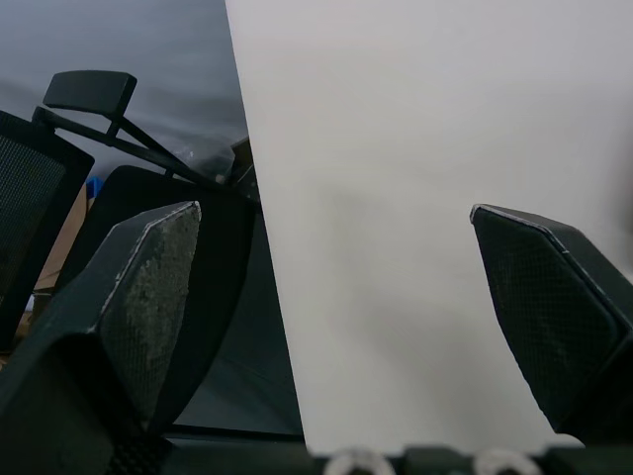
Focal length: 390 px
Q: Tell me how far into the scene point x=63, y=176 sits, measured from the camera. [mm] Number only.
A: 725
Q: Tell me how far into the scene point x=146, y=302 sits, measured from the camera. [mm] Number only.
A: 66
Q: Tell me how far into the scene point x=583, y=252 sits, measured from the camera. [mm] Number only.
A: 67
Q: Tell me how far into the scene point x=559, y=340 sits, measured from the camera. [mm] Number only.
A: 67
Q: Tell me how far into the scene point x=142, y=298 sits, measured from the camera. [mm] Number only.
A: 65
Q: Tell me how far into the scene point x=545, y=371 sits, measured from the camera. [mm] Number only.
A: 71
